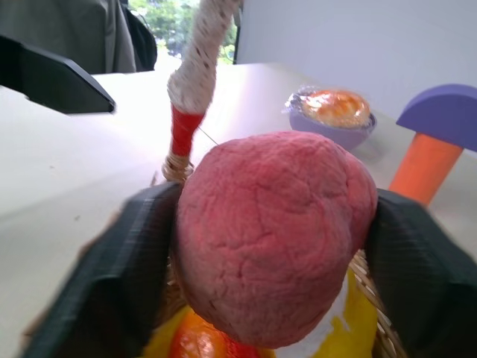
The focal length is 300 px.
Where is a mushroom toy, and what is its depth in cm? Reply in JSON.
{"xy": [437, 142], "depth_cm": 31.2}
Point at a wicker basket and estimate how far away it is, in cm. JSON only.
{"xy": [173, 170], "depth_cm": 16.4}
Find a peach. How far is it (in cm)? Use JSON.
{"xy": [271, 236], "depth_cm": 6.5}
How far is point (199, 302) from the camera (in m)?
0.07
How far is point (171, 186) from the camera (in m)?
0.09
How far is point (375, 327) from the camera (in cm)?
17.8
